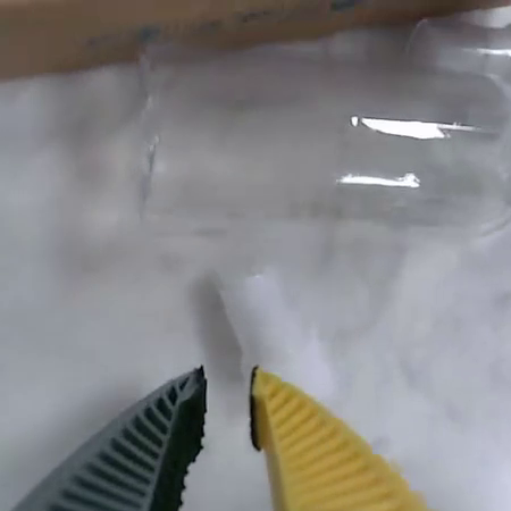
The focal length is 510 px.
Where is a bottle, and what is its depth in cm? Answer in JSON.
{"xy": [269, 135], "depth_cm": 15.0}
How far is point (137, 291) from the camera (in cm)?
15.7
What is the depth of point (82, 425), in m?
0.162
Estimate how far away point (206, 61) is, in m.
0.148
